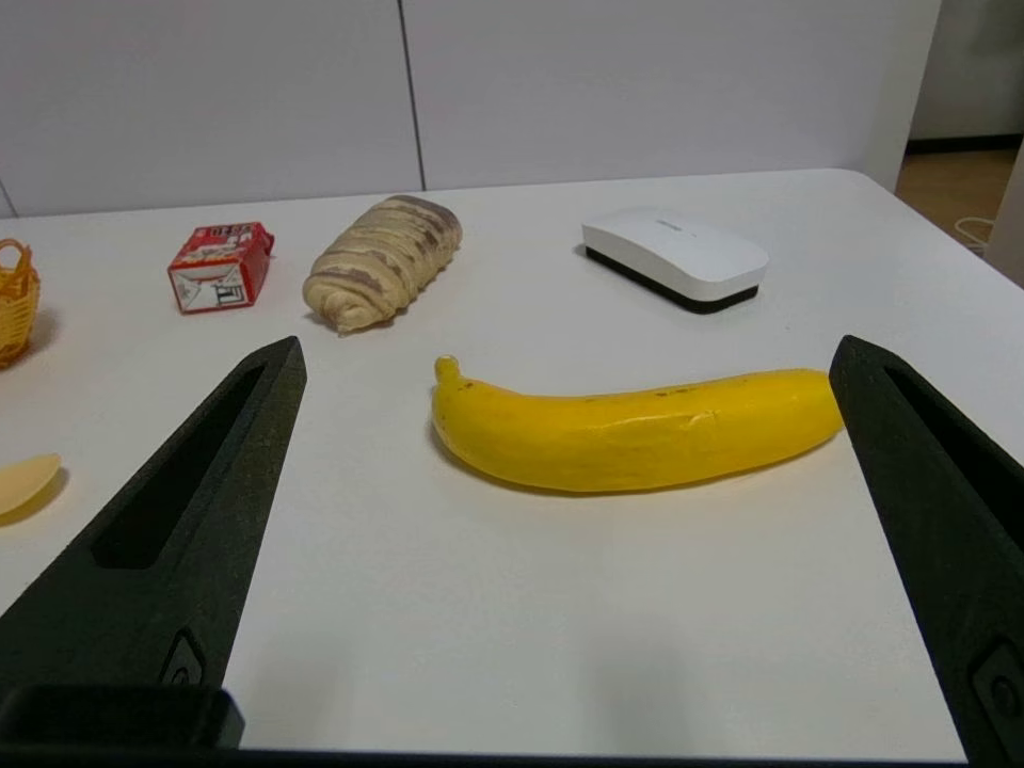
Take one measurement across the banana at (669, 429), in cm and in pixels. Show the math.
Actual size ~ 17.3 cm
Opposite edges: (433, 421), (831, 435)
Size in the image = sqrt((831 - 433)**2 + (435 - 421)**2) = 398 px
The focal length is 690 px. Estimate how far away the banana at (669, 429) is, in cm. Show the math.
Distance = focal length * actual size / size in the image = 690 * 17.3 / 398 = 30.0 cm
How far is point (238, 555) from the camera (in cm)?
9.1
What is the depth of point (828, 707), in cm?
21.2
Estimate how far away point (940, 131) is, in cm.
286.8
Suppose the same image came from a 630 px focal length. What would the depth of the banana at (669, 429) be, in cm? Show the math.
Distance = focal length * actual size / size in the image = 630 * 17.3 / 398 = 27.4 cm
